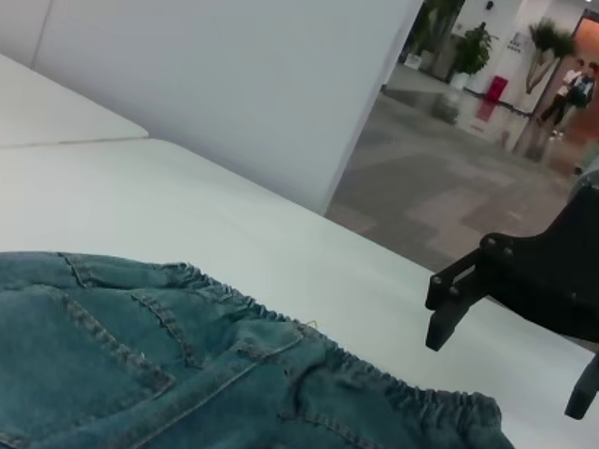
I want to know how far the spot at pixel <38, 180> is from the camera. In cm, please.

Looks like 66.6 cm.

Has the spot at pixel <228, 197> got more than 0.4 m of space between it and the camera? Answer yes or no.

yes

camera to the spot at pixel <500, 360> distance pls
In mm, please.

Somewhere near 695 mm.

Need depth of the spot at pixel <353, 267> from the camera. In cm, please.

77.2 cm from the camera.

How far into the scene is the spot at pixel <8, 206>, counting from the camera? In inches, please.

23.3 in from the camera.

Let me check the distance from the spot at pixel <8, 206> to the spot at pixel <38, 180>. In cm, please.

Straight line: 7.7 cm.

